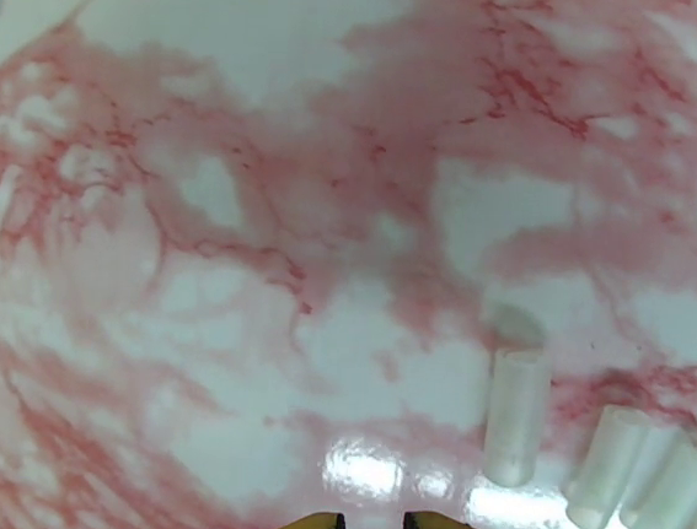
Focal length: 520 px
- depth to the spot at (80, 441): 0.174 metres
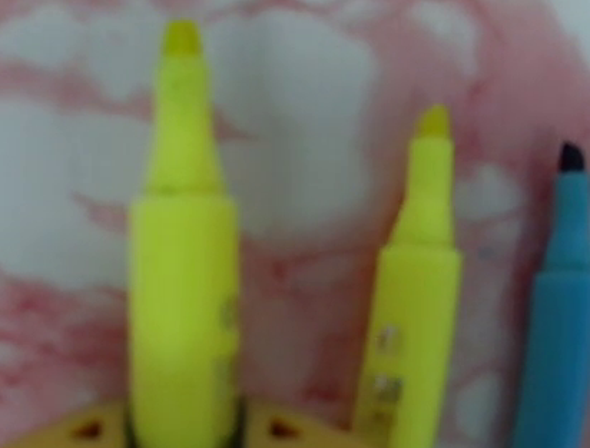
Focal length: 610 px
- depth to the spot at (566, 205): 0.110 metres
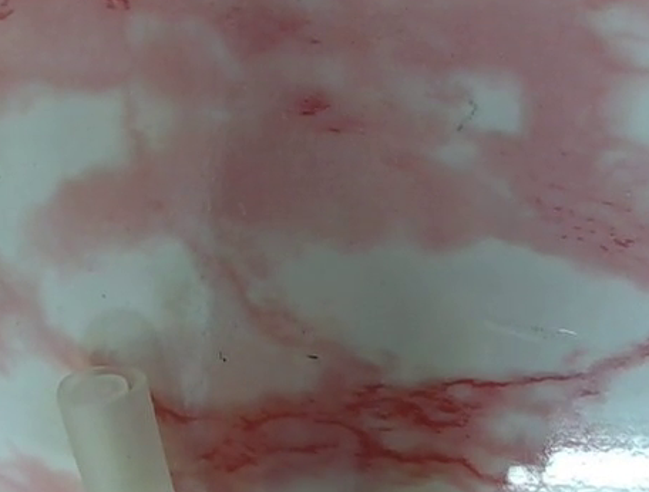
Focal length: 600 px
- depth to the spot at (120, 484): 0.091 metres
